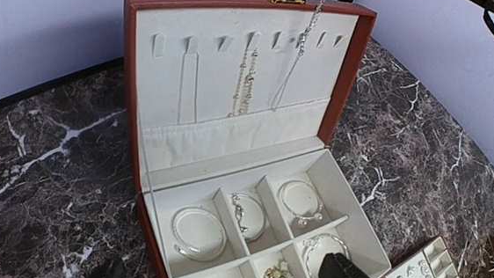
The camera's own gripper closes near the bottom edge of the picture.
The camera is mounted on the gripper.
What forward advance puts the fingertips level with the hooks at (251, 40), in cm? About 18cm.
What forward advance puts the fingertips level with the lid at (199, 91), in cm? About 17cm.
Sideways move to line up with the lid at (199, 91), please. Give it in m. Left by 0.02m.
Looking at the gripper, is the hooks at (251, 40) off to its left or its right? Right.
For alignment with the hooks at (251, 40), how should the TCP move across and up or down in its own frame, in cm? Right by 2cm, up by 4cm.
